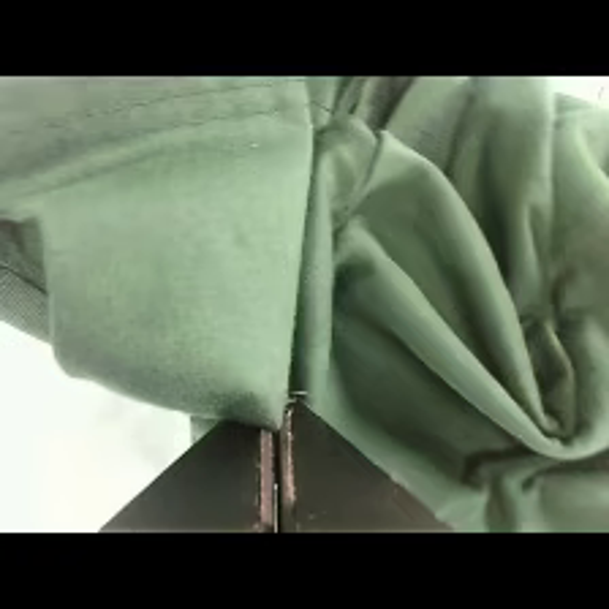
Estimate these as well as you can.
**how much behind the spot at (53, 439) is the spot at (140, 420)
I need it in m.**
0.037 metres

**Is it more than 0.33 metres from the camera to the spot at (140, 455)?**
no

**Say the depth of the spot at (164, 439). I need it in m.**
0.258 metres

**What depth does the camera see the spot at (31, 346) at, in m?**
0.172 metres

**Quick one: depth of the spot at (74, 466), in m?**
0.214 metres

**What's the length of the vector from the spot at (53, 439) to the spot at (31, 346), in m?**
0.039 metres

**Estimate the camera's range to the spot at (82, 392). I need it in m.**
0.200 metres

